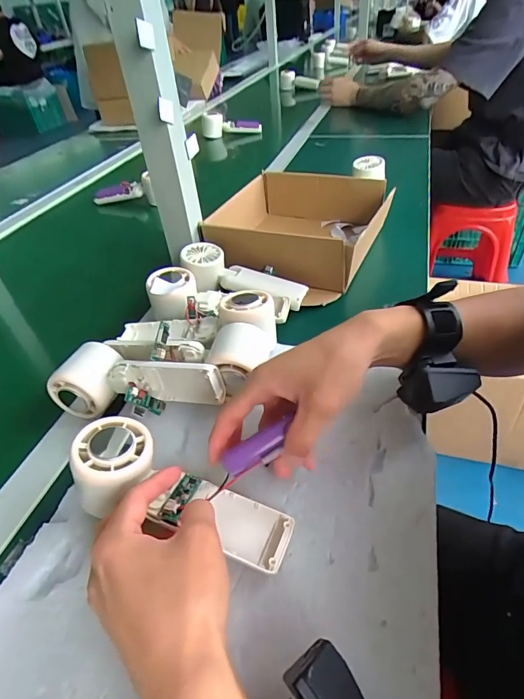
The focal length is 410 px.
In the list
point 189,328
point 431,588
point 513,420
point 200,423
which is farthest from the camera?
point 513,420

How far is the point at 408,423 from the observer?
0.35 m

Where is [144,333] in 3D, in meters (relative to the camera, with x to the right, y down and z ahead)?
(-0.131, -0.018, 0.456)

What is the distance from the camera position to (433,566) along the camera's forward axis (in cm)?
26.7

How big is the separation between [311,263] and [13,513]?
0.39 meters

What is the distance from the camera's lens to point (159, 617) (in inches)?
7.61

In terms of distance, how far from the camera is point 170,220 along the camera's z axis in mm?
532

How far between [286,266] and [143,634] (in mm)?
416

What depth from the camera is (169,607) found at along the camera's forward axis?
19.6 centimetres

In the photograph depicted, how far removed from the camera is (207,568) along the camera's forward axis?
8.41 inches

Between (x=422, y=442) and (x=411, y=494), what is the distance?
0.176 feet

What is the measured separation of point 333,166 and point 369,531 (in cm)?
98.6

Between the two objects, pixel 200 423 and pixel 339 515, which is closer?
pixel 339 515

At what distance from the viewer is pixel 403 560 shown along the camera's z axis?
0.27 metres

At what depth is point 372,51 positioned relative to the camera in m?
1.44

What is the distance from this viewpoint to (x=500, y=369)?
1.208 feet

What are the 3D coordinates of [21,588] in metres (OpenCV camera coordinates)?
(-0.162, 0.161, 0.276)

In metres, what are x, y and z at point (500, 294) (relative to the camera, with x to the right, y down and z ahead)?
(0.212, -0.049, 0.364)

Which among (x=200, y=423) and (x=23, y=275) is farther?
(x=23, y=275)

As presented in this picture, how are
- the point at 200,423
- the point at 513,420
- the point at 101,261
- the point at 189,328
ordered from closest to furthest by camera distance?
the point at 200,423, the point at 189,328, the point at 101,261, the point at 513,420

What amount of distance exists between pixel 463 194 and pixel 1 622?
5.153ft

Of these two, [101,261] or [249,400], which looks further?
[101,261]

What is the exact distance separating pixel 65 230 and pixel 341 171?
0.71 metres
